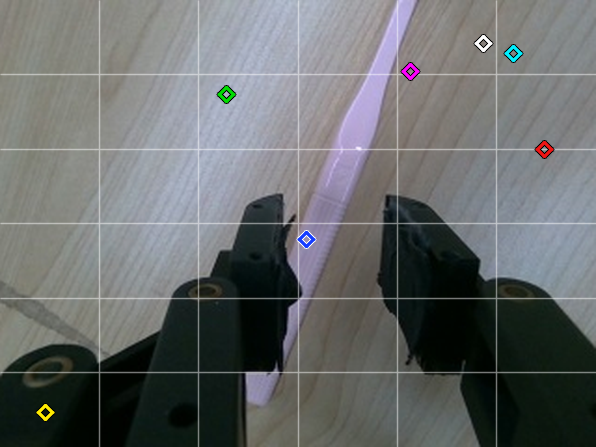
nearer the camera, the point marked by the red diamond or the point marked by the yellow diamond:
The point marked by the yellow diamond.
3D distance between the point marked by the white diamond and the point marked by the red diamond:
4.1 centimetres.
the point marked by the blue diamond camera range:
14.6 centimetres.
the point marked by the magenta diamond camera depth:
13.3 centimetres.
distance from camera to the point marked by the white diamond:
13.0 centimetres.
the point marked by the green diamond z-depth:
13.8 centimetres.
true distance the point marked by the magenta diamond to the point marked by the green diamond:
6.2 centimetres.
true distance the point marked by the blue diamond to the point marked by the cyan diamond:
9.1 centimetres.
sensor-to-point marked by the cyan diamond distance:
13.0 centimetres.
